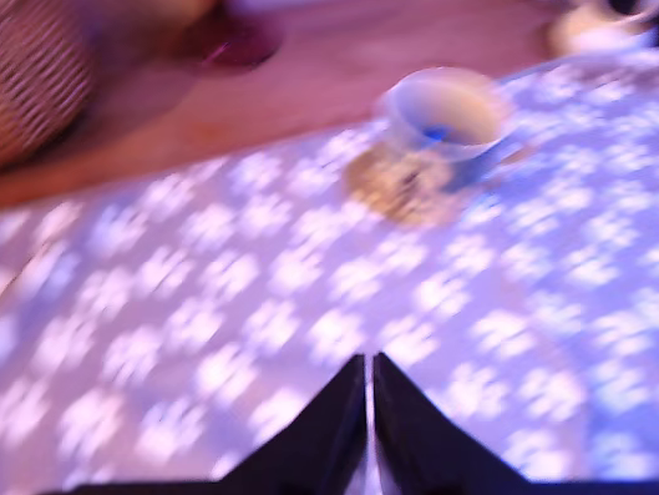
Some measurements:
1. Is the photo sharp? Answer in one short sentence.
No, the photo is noticeably blurry.
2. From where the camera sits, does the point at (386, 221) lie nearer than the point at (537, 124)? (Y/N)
Y
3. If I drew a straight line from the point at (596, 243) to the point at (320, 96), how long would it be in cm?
25.8 centimeters
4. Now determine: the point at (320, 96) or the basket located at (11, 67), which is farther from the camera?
the point at (320, 96)
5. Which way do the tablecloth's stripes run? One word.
Floral
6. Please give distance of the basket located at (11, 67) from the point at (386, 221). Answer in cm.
27.2 centimeters
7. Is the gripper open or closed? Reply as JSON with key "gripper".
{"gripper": "closed"}
